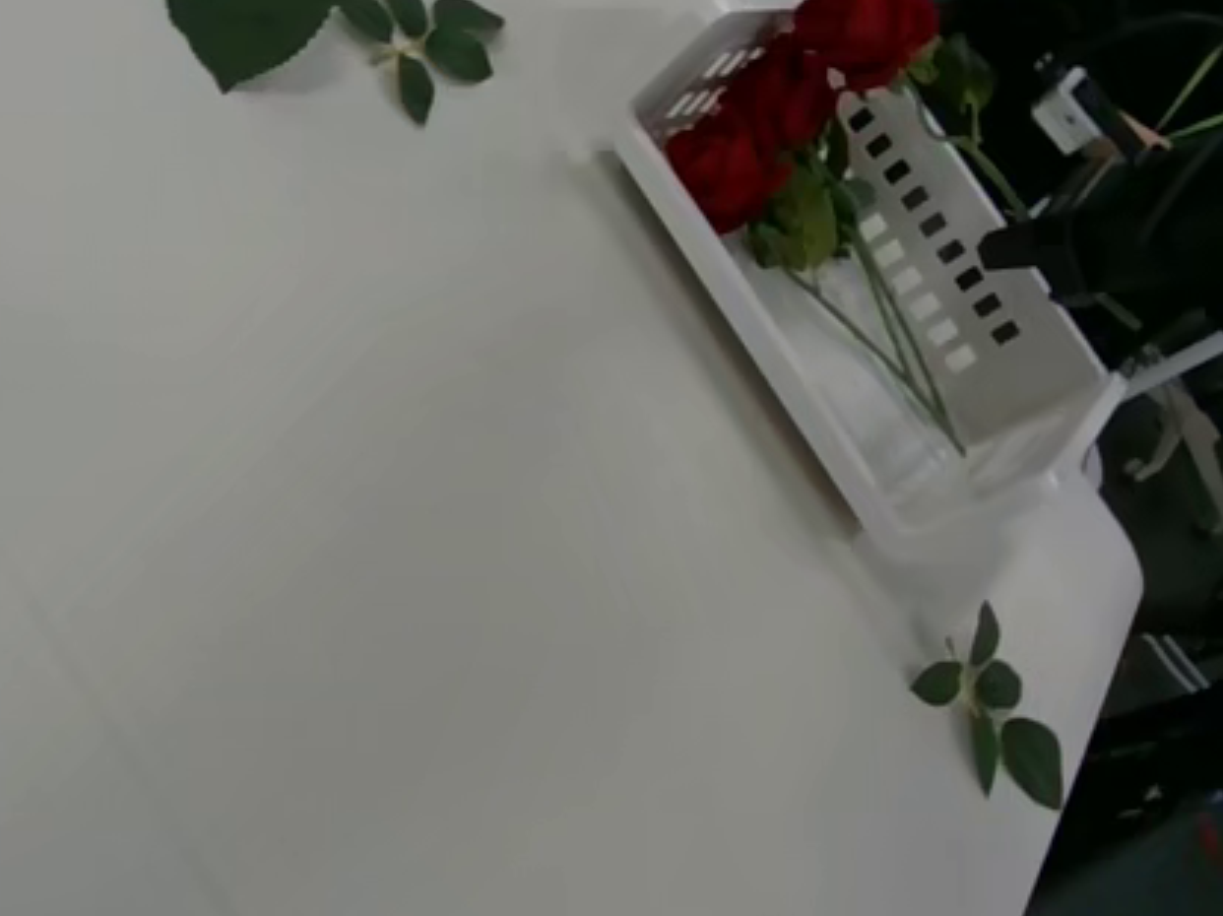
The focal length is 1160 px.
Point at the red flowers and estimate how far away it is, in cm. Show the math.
Location: (790, 96)
Opposite edges: (759, 51), (829, 120)
Apparent size = sqrt((829 - 759)**2 + (120 - 51)**2) = 98 px
Real size ~ 6.5 cm
Distance = focal length * real size / apparent size = 1160 * 6.5 / 98 = 76.9 cm
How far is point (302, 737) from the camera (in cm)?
44.0
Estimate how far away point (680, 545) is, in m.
0.635
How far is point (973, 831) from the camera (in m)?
0.683
